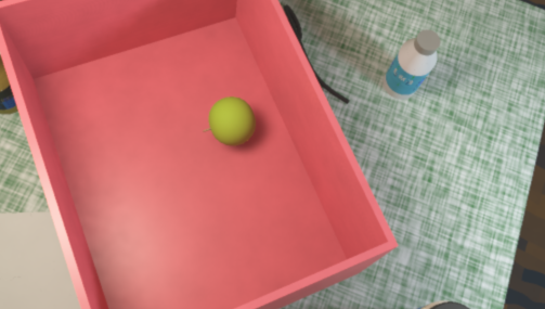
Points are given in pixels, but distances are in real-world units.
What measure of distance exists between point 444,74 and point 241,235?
378 mm

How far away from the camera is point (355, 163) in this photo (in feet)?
2.138

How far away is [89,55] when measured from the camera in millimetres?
826

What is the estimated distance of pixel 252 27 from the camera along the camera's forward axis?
820mm

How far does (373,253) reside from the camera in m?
0.621

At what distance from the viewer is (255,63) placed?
866 millimetres

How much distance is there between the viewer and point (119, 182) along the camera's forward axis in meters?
0.790

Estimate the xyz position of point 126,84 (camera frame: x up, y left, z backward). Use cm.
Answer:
(9.4, 19.5, -83.6)

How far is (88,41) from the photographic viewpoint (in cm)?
79.5

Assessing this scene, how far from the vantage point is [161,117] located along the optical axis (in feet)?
2.706

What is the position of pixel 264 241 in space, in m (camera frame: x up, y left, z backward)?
(-0.108, 0.009, -0.784)

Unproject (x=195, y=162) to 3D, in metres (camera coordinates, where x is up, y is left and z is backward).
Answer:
(-0.010, 0.099, -0.809)

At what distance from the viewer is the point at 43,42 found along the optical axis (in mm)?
759
